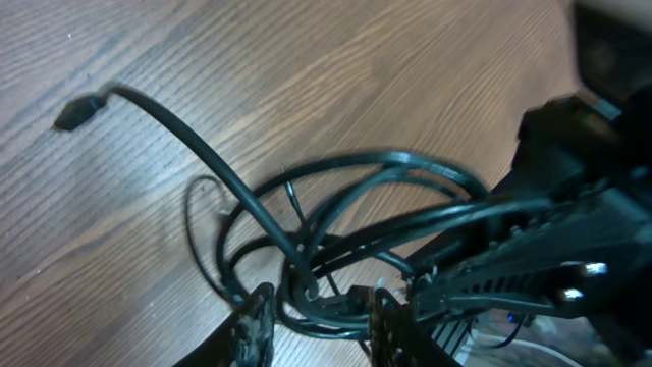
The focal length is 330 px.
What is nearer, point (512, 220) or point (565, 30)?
point (512, 220)

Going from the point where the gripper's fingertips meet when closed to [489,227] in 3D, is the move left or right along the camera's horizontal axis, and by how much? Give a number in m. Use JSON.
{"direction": "right", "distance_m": 0.062}

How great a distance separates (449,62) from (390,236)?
1.544ft

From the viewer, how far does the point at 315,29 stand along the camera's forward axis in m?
0.394

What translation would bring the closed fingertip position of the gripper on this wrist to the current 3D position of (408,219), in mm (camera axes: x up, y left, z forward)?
(21, -31, 27)

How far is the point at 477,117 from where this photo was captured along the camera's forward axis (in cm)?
54.1

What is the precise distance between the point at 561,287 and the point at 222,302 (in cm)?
28.8

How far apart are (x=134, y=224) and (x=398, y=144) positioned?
0.326 m

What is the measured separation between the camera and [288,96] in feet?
1.224

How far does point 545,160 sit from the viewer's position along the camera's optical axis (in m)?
0.130

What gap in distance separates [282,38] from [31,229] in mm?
294

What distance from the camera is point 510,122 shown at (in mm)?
589

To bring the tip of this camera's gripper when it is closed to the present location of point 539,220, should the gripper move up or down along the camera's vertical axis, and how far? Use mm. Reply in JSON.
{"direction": "up", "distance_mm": 20}

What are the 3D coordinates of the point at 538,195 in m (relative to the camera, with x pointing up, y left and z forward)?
(-0.004, -0.079, 0.123)

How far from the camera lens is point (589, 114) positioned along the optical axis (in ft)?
0.451

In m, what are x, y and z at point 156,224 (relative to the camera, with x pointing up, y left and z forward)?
(-0.037, 0.156, 0.300)

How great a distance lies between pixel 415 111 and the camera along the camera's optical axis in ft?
1.545

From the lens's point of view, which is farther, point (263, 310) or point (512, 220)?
point (512, 220)

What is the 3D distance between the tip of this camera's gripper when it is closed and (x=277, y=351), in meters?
0.300

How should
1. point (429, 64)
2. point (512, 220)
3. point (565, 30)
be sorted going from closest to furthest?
point (512, 220), point (429, 64), point (565, 30)

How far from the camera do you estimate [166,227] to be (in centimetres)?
30.5

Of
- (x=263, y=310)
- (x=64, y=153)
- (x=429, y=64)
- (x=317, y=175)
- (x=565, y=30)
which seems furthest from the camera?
(x=565, y=30)

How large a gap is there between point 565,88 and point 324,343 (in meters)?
0.716

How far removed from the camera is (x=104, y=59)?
0.286 m

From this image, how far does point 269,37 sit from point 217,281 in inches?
10.43

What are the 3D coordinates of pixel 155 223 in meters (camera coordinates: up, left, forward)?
(-0.036, 0.156, 0.300)

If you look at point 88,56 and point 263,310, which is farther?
point 88,56
